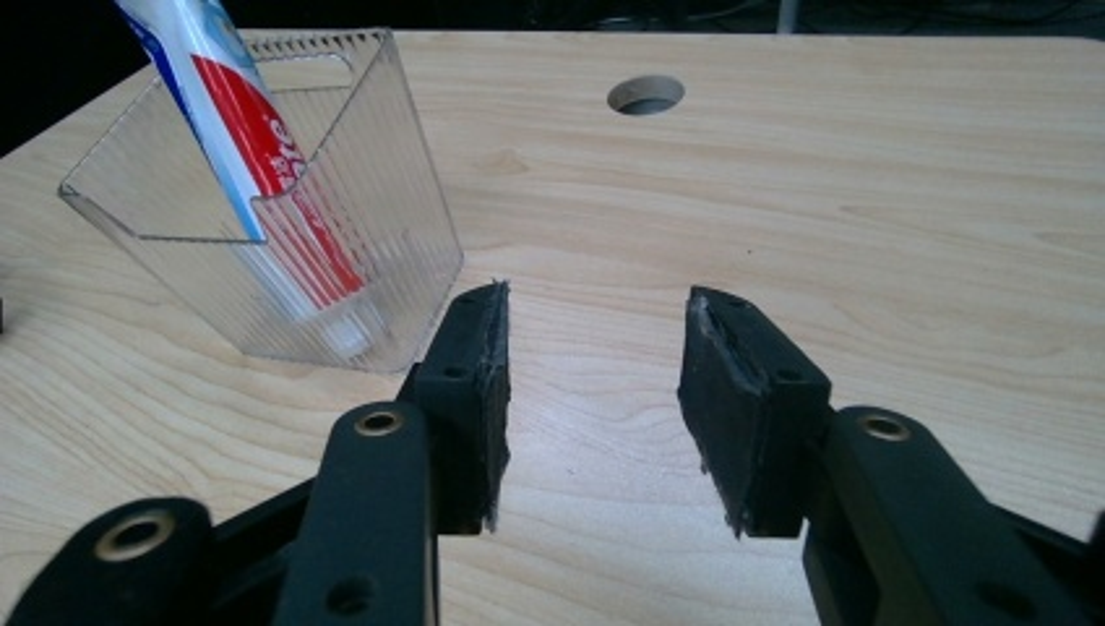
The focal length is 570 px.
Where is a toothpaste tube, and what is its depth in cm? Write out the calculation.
Location: (186, 32)
Endpoints: (210, 162), (284, 125)
Size in pixels = √((284 − 210)² + (162 − 125)²) = 83 px
Actual size ≈ 3.3 cm
Distance from the camera = focal length × actual size ÷ size in pixels = 570 × 3.3 ÷ 83 = 22.7 cm
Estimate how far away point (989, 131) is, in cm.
28.7
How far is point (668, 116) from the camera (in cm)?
34.9
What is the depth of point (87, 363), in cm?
30.2
